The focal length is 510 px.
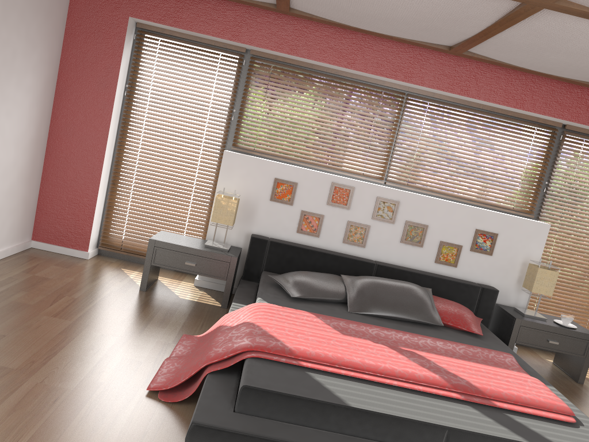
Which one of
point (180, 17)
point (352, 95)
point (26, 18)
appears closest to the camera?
point (26, 18)

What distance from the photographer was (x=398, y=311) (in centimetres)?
364

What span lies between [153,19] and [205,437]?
3464 mm

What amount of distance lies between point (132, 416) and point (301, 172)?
2538 mm

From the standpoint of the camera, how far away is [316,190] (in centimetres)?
436

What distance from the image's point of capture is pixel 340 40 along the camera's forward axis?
4293 millimetres

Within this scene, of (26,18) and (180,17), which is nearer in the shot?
(26,18)

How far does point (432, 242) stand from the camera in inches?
175

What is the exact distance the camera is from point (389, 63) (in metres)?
4.33

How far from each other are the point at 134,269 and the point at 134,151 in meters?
1.06

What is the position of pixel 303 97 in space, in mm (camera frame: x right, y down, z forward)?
(85, -1109, 4586)

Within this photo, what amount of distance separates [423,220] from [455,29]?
1630 millimetres

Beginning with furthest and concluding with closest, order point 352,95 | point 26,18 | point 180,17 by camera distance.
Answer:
point 352,95 > point 180,17 > point 26,18

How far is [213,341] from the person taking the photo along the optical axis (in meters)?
2.76

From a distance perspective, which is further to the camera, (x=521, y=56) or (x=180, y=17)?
(x=180, y=17)

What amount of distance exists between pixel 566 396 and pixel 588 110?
2.39 metres

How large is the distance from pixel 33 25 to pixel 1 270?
71.5 inches

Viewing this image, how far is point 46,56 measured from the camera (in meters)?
4.04

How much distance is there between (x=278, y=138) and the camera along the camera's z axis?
457 cm

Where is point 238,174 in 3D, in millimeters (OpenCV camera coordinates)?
(-471, -393, 4332)

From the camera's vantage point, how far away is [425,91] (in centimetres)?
452

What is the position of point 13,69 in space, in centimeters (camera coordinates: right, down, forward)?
(-199, -107, 362)

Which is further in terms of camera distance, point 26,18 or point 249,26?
point 249,26
